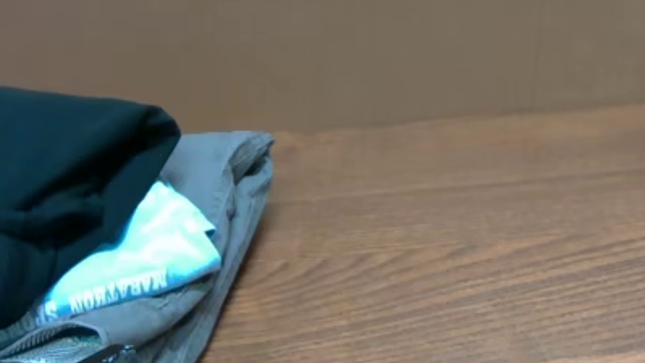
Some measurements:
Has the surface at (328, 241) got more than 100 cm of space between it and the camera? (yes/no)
no
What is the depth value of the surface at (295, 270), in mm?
397
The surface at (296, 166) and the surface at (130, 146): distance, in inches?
8
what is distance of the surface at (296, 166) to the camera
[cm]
54
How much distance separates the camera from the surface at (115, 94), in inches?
24
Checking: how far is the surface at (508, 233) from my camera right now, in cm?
40
